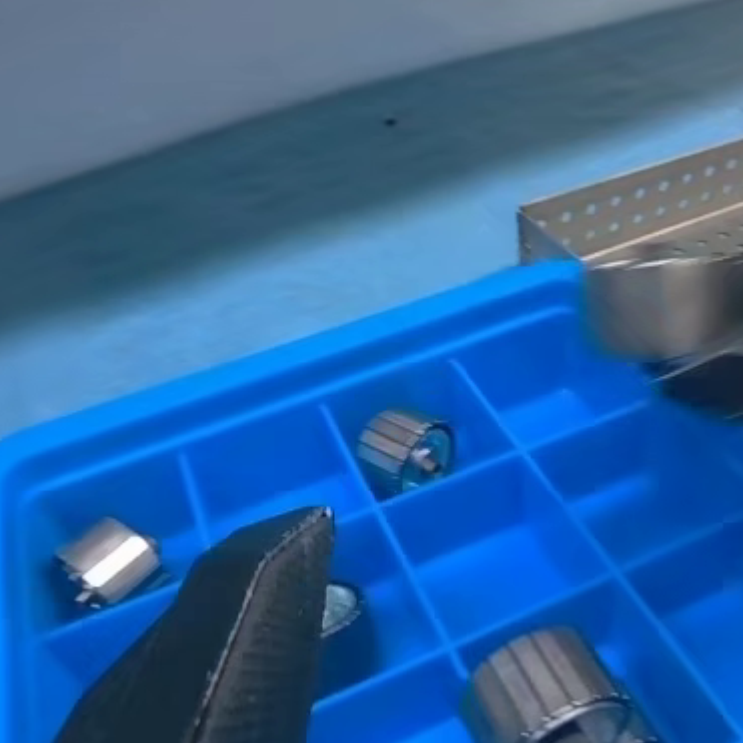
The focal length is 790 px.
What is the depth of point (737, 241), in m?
0.402
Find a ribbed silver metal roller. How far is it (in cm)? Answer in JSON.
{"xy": [543, 709], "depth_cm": 17.5}
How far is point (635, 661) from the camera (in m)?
0.219
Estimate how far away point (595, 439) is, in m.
0.266
